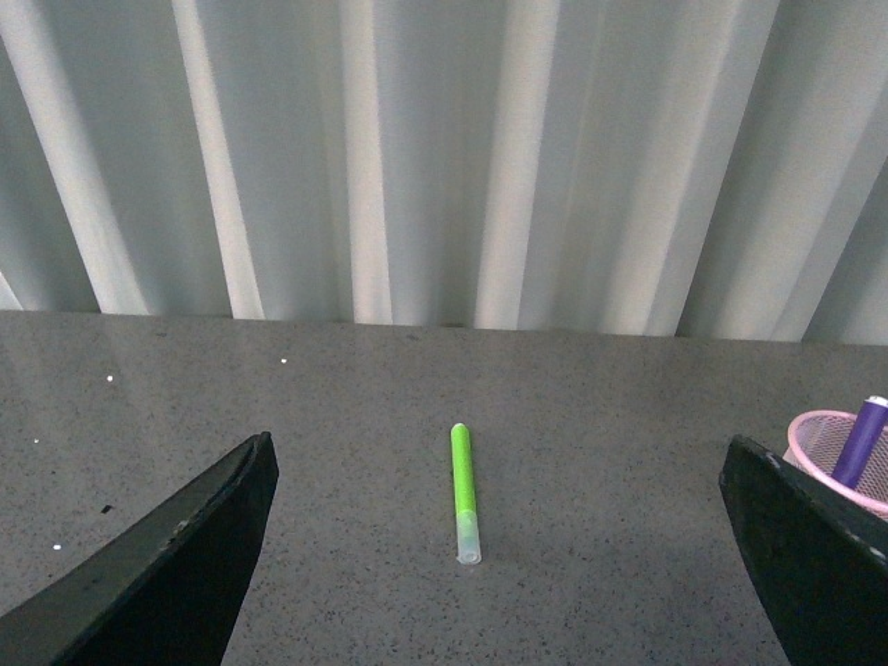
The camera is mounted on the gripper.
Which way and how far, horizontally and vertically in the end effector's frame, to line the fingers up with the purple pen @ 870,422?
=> It's 11.4 in to the right and 6.8 in down in the gripper's frame.
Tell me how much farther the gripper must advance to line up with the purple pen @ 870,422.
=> About 8.9 in along the axis.
